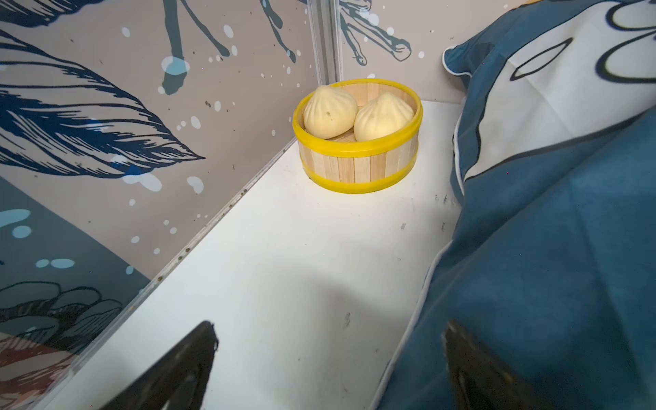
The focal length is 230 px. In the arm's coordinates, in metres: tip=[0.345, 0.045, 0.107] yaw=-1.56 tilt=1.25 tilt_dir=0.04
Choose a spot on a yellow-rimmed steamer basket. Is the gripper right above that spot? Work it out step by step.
Yellow-rimmed steamer basket: pixel (347, 165)
Spot straight below the gripper: (340, 379)
Gap right in the picture ~ 0.018 m
Gap up in the picture ~ 0.177 m
Picture right, in the arm's axes = (cos(yaw), sin(yaw)) = (cos(-1.56), sin(-1.56)) = (0.011, -1.000)
Picture up, in the arm's axes = (-sin(yaw), cos(yaw)) = (1.000, 0.011)
Move = gap right * picture right + gap up * picture up = 0.018 * (0.011, -1.000) + 0.177 * (1.000, 0.011) = (0.177, -0.016) m
Goal = tip + move = (0.345, 0.045) + (0.177, -0.016) = (0.522, 0.029) m
Distance to move = sqrt(0.177**2 + (-0.016)**2) = 0.178 m
Lined up (within 0.02 m)? 0.178 >= 0.02, so no
